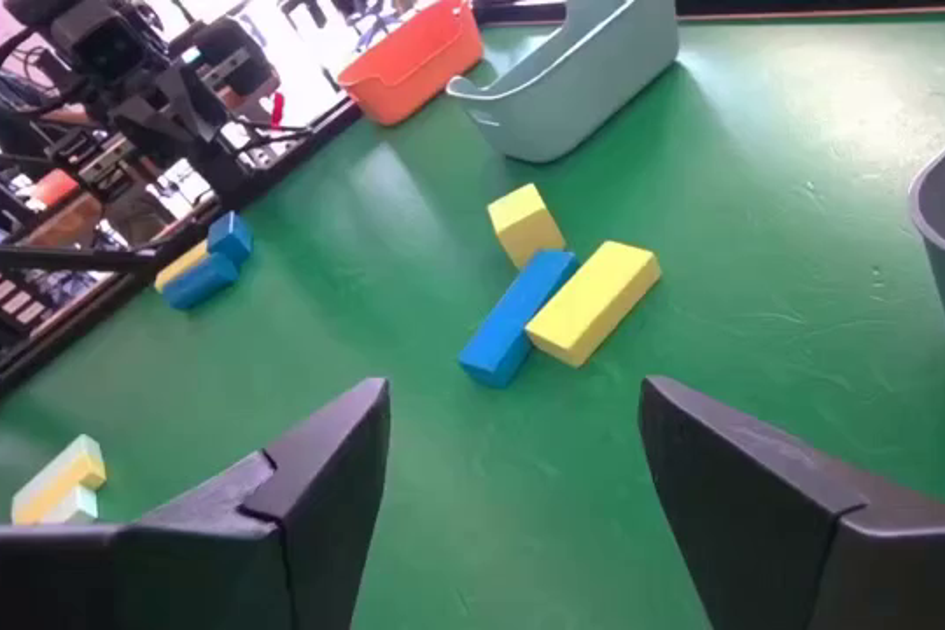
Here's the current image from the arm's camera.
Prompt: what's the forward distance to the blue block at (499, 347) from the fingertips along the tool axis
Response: 16.8 cm.

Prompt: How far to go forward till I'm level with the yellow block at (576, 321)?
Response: 16.1 cm.

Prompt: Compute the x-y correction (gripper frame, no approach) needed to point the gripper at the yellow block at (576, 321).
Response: Right: 3.9 cm; down: 4.7 cm.

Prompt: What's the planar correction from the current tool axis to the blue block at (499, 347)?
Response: Right: 0.2 cm; down: 6.4 cm.

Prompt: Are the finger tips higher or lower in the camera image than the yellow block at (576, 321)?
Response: Lower.

